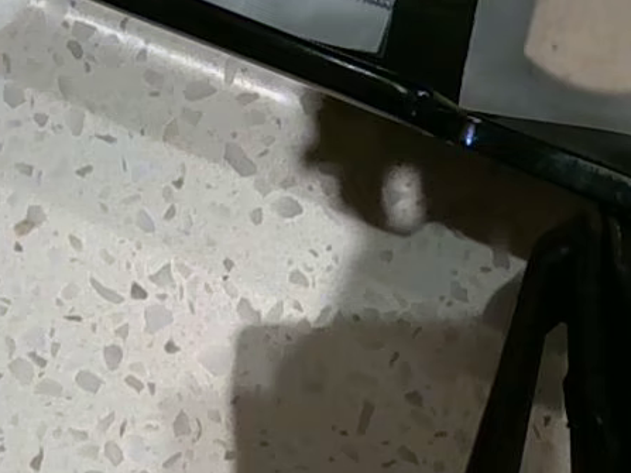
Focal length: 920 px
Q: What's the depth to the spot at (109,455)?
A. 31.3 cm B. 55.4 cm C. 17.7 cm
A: C
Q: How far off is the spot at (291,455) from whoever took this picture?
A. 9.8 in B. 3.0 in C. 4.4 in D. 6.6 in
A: D
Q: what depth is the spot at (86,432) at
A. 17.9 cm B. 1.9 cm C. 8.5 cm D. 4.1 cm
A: A
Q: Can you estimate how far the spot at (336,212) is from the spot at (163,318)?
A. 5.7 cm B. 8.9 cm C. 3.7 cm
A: C
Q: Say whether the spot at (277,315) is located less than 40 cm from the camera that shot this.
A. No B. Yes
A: B
